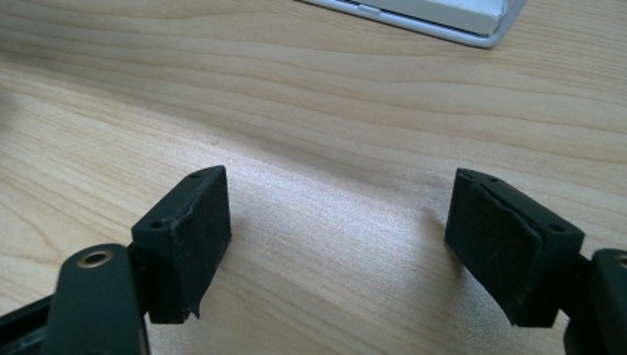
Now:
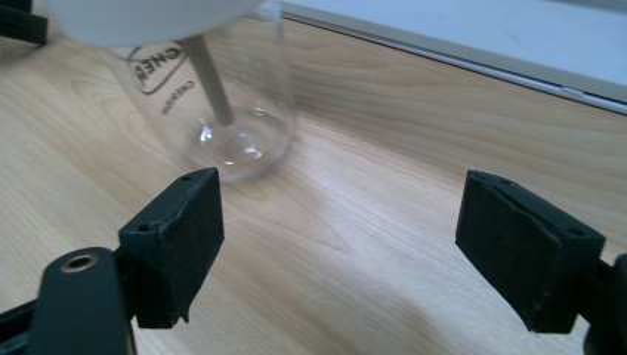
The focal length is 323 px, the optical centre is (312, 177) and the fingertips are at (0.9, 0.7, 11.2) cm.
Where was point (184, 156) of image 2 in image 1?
out of view
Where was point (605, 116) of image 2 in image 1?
[403, 36]
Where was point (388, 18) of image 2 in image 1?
out of view
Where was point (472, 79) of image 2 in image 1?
[266, 2]
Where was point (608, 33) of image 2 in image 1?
out of view
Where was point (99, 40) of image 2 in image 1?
out of view
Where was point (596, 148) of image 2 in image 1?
[389, 75]
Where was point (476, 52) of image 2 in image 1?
out of view
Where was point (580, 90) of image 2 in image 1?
[377, 8]
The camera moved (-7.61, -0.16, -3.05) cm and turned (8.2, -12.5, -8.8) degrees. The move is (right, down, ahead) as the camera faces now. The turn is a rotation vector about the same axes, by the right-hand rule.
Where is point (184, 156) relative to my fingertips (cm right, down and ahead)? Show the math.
Same point in image 1: out of view, so can't triangulate
Depth by eye: about 17.8 cm
Right of the camera = (x - centre x) * depth / focal length = (184 - 312) * 17.8 / 323 = -7.1 cm
Down from the camera = (y - centre y) * depth / focal length = (156 - 177) * 17.8 / 323 = -1.2 cm
From the fingertips = (right, down, depth) - fingertips = (-7.1, -1.2, 17.8) - (0.9, 0.7, 11.2) = (-8.0, -1.9, 6.6) cm
If I closed now, would that point be between the fingertips? no
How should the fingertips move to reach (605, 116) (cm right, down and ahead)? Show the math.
Same point in image 1: (403, 36)
Lens distortion: small
With the camera's turn undone = (403, 36) rotated by (-8.2, 12.5, 8.8) degrees = (497, 99)
Shift in x = 497 - 605 = -108 px
Pixels from centre = 497 - 312 = 185 px
Depth = (focal length * move right - pixels from centre * move ahead) / shift = (323 * (-7.61) - 185 * (-3.05)) / (-108) = (-2458.03 - (-564.25)) / (-108) = -1893.78 / (-108) = 17.5 cm
Right of the camera: about 16.0 cm
Down from the camera: about -3.4 cm
From the fingertips = (right, down, depth) - fingertips = (16.0, -3.4, 17.5) - (0.9, 0.7, 11.2) = (15.1, -4.1, 6.3) cm
If I closed now, would that point be between the fingertips? no
